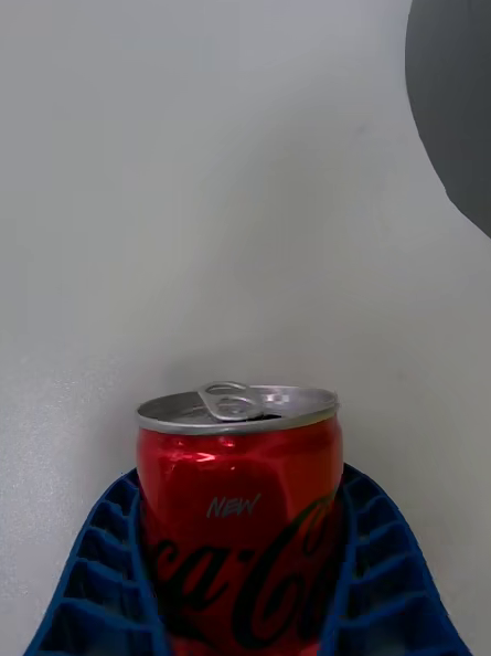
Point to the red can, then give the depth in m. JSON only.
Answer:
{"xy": [239, 519], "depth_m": 0.096}

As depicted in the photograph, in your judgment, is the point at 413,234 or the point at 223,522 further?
the point at 413,234

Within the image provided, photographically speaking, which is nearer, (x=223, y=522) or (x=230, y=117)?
(x=223, y=522)

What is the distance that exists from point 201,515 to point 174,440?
18 millimetres

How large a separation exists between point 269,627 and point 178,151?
0.14 meters

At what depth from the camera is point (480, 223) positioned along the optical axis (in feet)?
0.52

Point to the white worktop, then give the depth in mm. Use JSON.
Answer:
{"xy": [180, 201], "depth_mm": 144}

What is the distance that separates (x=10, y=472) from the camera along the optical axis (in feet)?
0.43

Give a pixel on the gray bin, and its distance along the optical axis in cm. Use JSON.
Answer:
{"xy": [472, 113], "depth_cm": 13.0}

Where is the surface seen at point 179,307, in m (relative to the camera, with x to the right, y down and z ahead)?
(-0.022, -0.007, 0.142)

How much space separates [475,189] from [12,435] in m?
0.17

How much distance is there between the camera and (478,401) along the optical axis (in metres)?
0.16

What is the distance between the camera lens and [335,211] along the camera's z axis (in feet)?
0.50

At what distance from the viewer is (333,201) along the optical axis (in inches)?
5.97

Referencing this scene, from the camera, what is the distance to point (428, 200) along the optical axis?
0.16m

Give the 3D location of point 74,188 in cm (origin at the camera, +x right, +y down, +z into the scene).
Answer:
(-5.5, -4.5, 13.9)

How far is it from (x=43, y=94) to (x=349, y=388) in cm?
14.0

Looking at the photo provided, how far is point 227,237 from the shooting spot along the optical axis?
0.477 feet

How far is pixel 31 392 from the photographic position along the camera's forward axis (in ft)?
0.44

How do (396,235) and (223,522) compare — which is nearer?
(223,522)
